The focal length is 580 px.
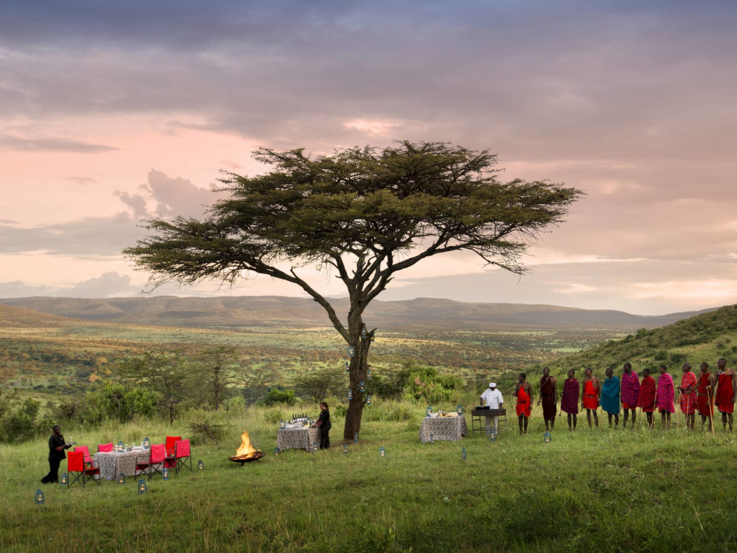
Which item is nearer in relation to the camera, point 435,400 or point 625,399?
point 625,399

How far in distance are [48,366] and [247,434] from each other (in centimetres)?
7426

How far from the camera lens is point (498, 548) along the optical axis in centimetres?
729

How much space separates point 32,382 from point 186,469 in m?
60.4

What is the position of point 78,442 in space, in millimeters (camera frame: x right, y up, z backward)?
(-10673, -6109, -21731)

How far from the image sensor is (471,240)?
20210 mm

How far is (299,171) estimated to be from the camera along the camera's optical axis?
20290 mm

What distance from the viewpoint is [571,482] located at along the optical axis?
31.8 ft

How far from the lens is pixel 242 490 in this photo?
1195 centimetres

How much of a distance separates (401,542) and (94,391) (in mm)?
29073

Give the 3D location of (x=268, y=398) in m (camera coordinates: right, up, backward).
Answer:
(-5.91, -7.20, -34.35)

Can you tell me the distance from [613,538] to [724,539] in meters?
1.30

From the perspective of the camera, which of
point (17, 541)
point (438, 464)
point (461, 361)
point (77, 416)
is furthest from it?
point (461, 361)

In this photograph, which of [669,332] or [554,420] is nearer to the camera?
[554,420]

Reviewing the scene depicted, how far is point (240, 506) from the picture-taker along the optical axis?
34.2 feet

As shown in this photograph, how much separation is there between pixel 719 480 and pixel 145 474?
1272 cm

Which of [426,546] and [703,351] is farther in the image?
[703,351]

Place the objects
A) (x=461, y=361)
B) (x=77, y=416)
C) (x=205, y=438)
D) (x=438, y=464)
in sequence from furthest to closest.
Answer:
(x=461, y=361) → (x=77, y=416) → (x=205, y=438) → (x=438, y=464)

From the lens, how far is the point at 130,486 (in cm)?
1371

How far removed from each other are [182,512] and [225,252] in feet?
38.8

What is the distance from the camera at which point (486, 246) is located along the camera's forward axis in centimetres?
1989

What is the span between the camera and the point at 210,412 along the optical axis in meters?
27.8

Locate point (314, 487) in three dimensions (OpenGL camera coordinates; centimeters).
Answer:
(-106, -416, -1143)
